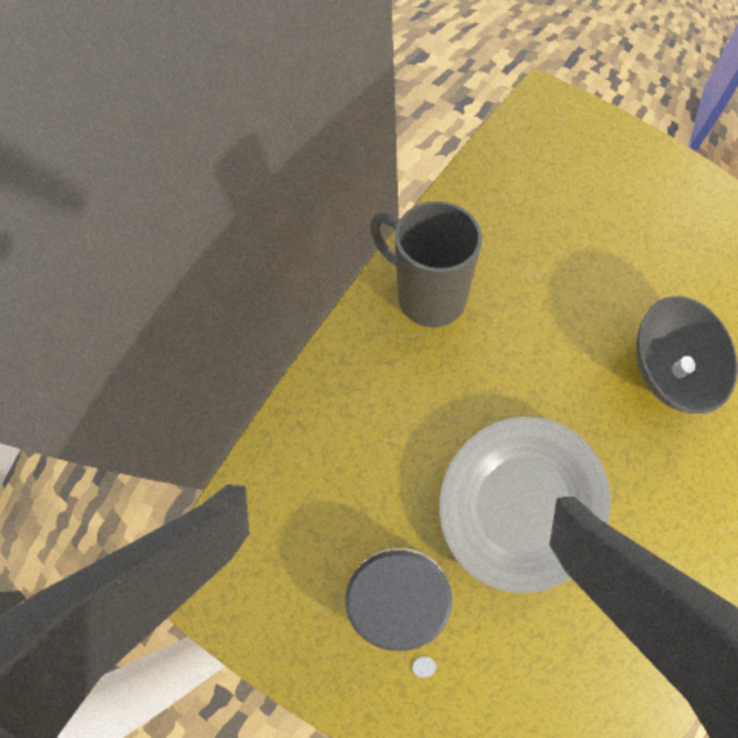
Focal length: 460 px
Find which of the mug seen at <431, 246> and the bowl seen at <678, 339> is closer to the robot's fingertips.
The mug.
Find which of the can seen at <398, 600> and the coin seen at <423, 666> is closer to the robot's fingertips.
The can.
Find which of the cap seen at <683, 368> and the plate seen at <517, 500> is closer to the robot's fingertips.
The plate.
